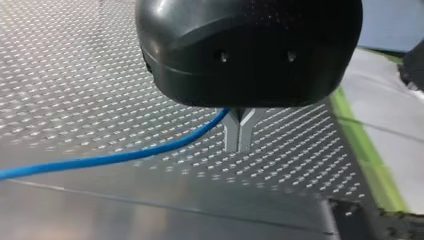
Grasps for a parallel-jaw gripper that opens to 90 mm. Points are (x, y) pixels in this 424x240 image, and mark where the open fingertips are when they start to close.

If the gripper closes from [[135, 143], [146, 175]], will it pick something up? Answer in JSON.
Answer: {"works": true}

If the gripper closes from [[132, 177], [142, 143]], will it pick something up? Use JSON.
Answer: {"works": true}

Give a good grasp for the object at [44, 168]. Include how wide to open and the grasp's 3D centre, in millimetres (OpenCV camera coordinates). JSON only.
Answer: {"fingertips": [[137, 149], [146, 167]], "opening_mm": 32, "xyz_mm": [-91, 35, 376]}

